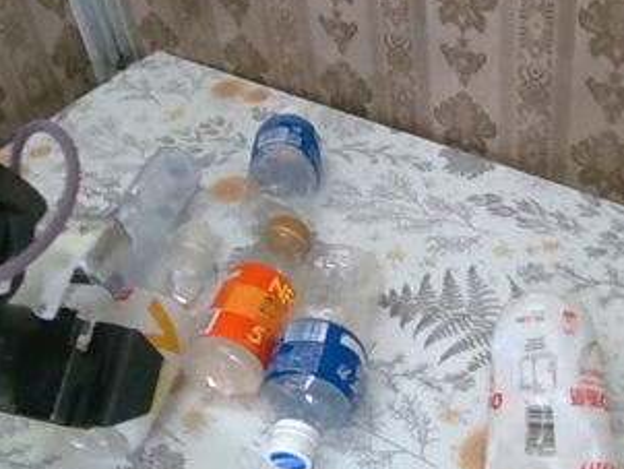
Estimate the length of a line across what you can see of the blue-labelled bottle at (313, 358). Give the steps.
Physical size: about 6.0 cm
Opposite edges: (278, 348), (363, 373)
Size in the image = sqrt((363 - 278)^2 + (373 - 348)^2) = 89 px
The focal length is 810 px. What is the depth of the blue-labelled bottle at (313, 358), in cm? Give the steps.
Depth = focal length * physical size / size in the image = 810 * 6.0 / 89 = 54.6 cm
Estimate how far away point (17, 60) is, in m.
0.94
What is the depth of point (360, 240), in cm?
70.1
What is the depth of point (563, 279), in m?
0.64
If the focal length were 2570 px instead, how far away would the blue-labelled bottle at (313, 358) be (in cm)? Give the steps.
Depth = focal length * physical size / size in the image = 2570 * 6.0 / 89 = 173.3 cm
